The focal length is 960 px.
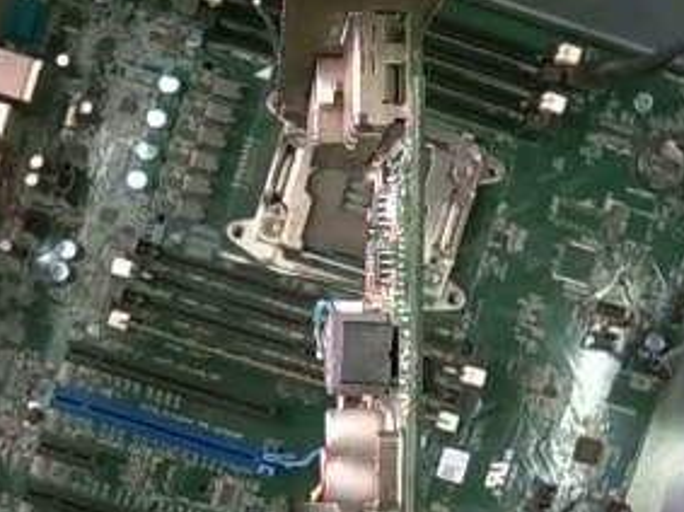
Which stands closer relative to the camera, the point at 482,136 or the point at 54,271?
the point at 54,271

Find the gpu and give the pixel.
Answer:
(371, 409)

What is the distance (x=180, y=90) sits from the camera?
0.396 m

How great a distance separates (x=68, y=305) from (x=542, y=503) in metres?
0.213

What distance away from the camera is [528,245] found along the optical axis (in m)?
0.406

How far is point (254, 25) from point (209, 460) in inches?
7.09

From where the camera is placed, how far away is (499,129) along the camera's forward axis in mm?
409

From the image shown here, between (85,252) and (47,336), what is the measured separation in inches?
1.52

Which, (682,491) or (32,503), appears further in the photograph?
(682,491)

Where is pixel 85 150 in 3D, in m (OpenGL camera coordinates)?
(-0.106, 0.043, -0.395)

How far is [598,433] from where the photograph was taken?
40.1 centimetres

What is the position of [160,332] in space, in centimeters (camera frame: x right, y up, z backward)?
(-7.0, -2.9, -36.3)

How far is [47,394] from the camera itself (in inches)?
15.16

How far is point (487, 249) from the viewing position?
405mm

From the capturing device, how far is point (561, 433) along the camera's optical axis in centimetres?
40.0

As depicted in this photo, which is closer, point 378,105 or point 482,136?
point 378,105

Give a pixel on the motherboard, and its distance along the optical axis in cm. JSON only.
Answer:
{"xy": [578, 264], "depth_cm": 40.7}

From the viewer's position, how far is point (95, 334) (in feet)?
1.269

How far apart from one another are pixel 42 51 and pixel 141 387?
143 mm
